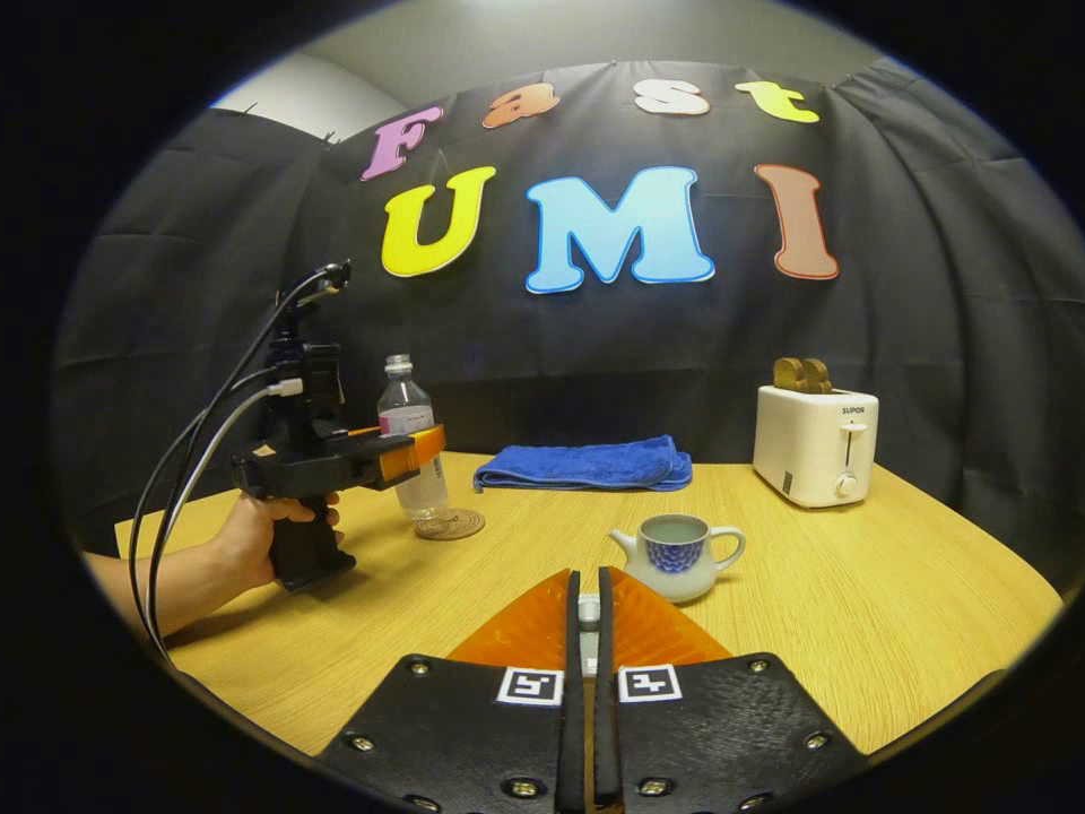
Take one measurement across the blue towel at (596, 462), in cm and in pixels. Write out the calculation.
True size ≈ 34.1 cm
Opposite edges: (485, 464), (690, 462)
Size in the image = √((690 - 485)² + (464 - 462)²) = 205 px
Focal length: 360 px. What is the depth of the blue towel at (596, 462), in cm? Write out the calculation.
Distance from the camera = focal length · true size / size in the image = 360 · 34.1 / 205 = 59.9 cm
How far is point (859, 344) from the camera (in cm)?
54.2
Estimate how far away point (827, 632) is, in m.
0.171
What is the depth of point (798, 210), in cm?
51.4
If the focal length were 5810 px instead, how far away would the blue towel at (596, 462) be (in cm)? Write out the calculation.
Distance from the camera = focal length · true size / size in the image = 5810 · 34.1 / 205 = 966.4 cm
